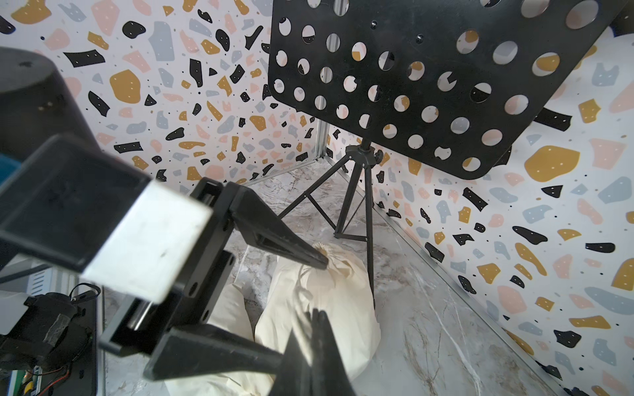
Taking depth into account, the surface at (575, 154) and the surface at (430, 337) are 40.6 cm apart.
Judging by eye, the surface at (433, 104) is 31.8 cm from the camera.
The camera's distance to the surface at (329, 182) is greater than its distance to the surface at (430, 337) by 30.7 cm.
